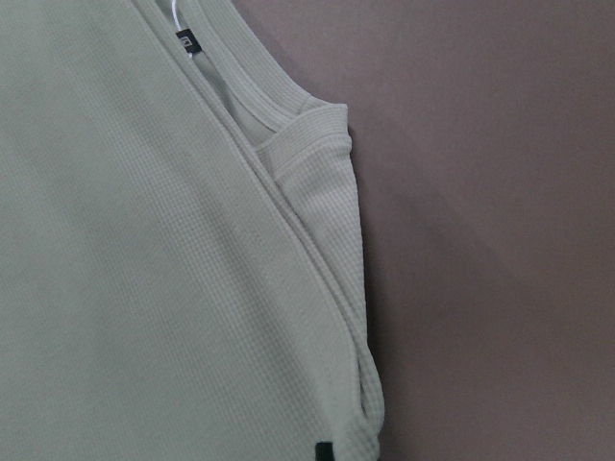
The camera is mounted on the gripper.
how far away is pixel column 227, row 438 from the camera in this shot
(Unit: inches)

About 8.2in

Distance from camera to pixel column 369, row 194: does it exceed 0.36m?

No

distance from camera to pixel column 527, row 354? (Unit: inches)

About 7.8in

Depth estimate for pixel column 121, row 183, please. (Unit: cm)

About 24.3cm

